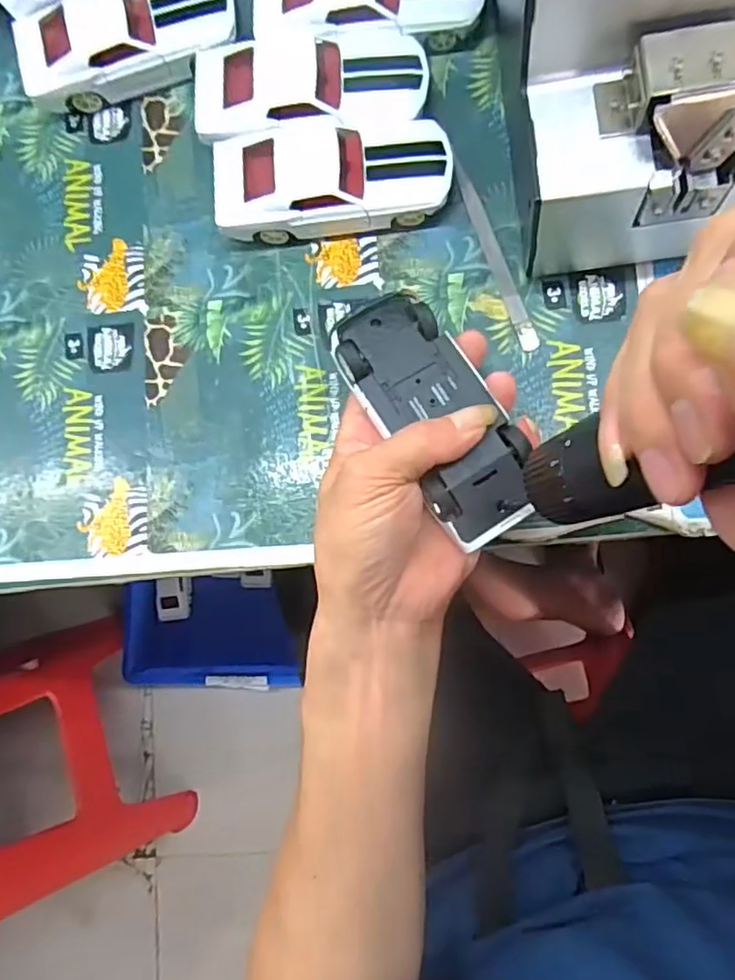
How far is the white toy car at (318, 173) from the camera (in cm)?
35.0
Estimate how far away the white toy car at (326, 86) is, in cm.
35.6
